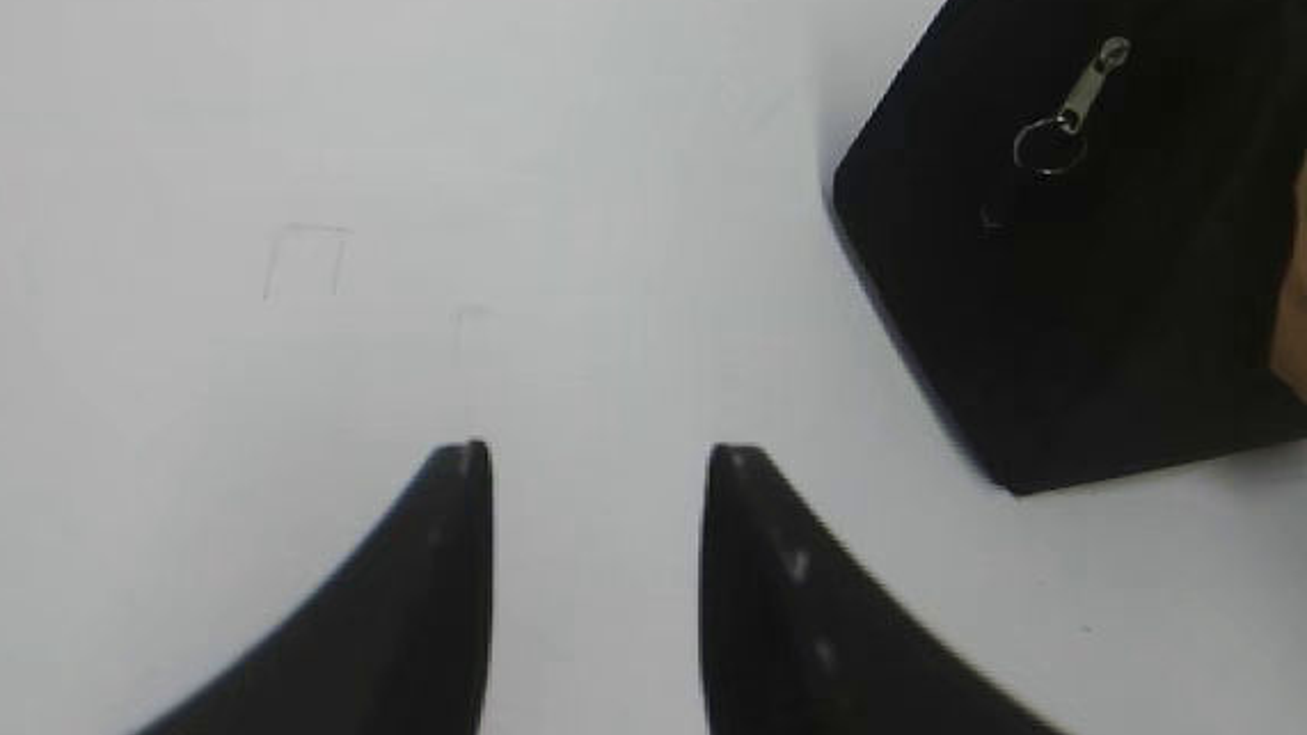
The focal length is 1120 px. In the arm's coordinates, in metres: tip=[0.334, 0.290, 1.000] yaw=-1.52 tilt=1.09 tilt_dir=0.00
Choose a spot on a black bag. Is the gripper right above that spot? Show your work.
Black bag: pixel (1125, 216)
Going straight down, the gripper lands: below the picture
Offset right in the picture ≈ 0.178 m
Offset up in the picture ≈ 0.180 m
Picture right, in the arm's axes = (cos(yaw), sin(yaw)) = (cos(-1.52), sin(-1.52)) = (0.051, -0.999)
Picture up, in the arm's axes = (-sin(yaw), cos(yaw)) = (0.999, 0.051)
Move = offset right * picture right + offset up * picture up = 0.178 * (0.051, -0.999) + 0.180 * (0.999, 0.051) = (0.189, -0.169) m
Target = tip + move = (0.334, 0.290) + (0.189, -0.169) = (0.523, 0.121) m
Distance to move = sqrt(0.189^2 + (-0.169)^2) = 0.254 m
Lined up (within 0.02 m)? 0.254 >= 0.02, so no
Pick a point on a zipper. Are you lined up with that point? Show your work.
Zipper: pixel (1099, 83)
Going straight down, the gripper lands: below the picture
Offset right in the picture ≈ 0.170 m
Offset up in the picture ≈ 0.215 m
Picture right, in the arm's axes = (cos(yaw), sin(yaw)) = (cos(-1.52), sin(-1.52)) = (0.051, -0.999)
Picture up, in the arm's axes = (-sin(yaw), cos(yaw)) = (0.999, 0.051)
Move = offset right * picture right + offset up * picture up = 0.170 * (0.051, -0.999) + 0.215 * (0.999, 0.051) = (0.223, -0.159) m
Target = tip + move = (0.334, 0.290) + (0.223, -0.159) = (0.557, 0.131) m
Distance to move = sqrt(0.223^2 + (-0.159)^2) = 0.274 m
Lined up (within 0.02 m)? 0.274 >= 0.02, so no
